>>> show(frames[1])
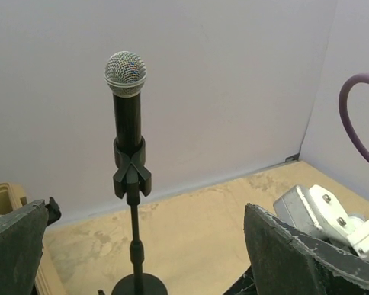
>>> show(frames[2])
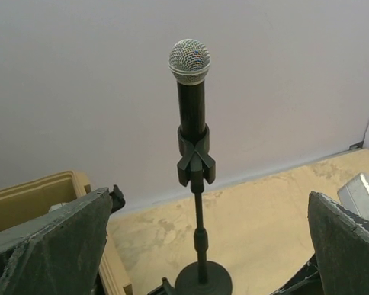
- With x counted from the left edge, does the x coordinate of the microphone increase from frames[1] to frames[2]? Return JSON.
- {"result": "yes"}
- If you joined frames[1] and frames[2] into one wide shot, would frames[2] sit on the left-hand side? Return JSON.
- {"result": "yes"}
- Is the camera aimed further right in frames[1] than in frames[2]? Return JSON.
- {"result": "yes"}
